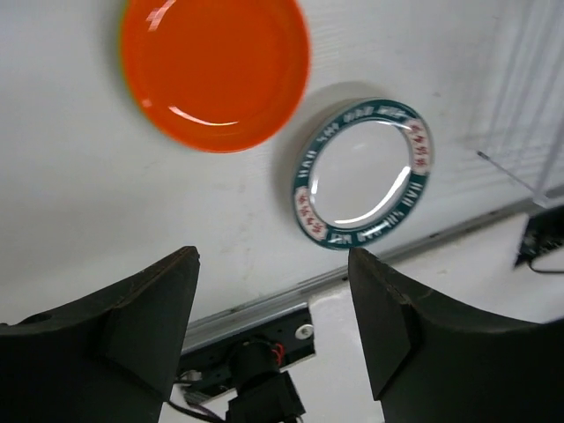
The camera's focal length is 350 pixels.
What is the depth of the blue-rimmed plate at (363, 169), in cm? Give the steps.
Real size ≈ 17.6 cm
Opposite edges: (304, 231), (420, 115)
Apparent size = sqrt((420 - 304)^2 + (231 - 115)^2) = 164 px
Depth = focal length * real size / apparent size = 350 * 17.6 / 164 = 37.6 cm
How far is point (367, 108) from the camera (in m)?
0.343
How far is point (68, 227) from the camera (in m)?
0.321
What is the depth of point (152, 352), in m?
0.100
